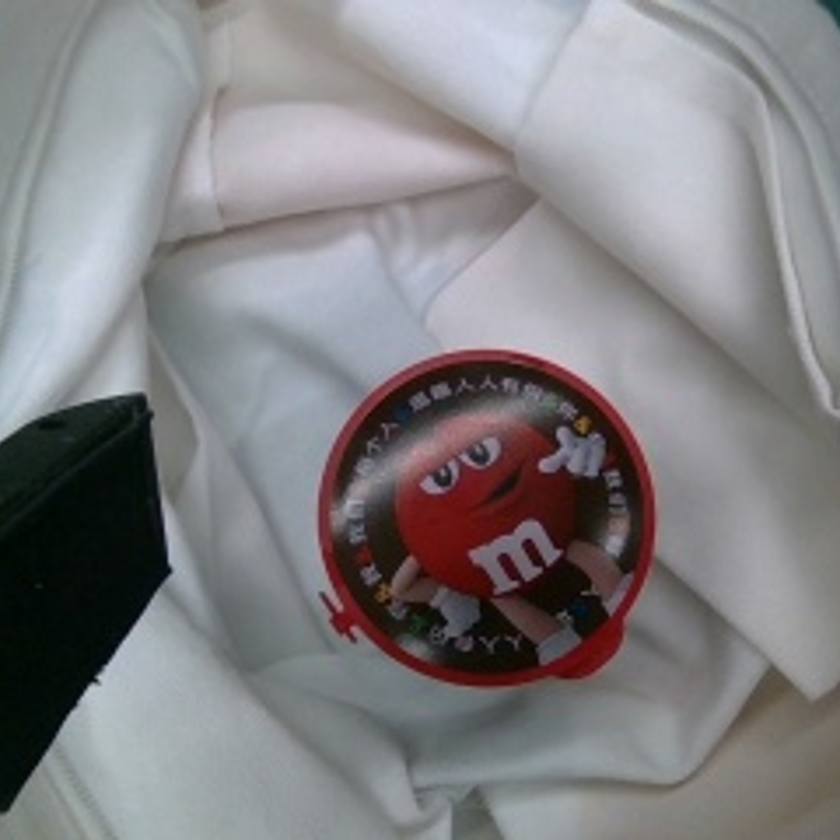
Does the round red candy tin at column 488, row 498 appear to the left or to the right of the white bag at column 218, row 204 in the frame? right
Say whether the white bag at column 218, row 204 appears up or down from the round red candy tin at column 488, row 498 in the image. up
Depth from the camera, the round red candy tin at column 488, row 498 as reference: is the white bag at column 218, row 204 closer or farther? farther
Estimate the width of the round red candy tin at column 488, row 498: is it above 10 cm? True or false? false
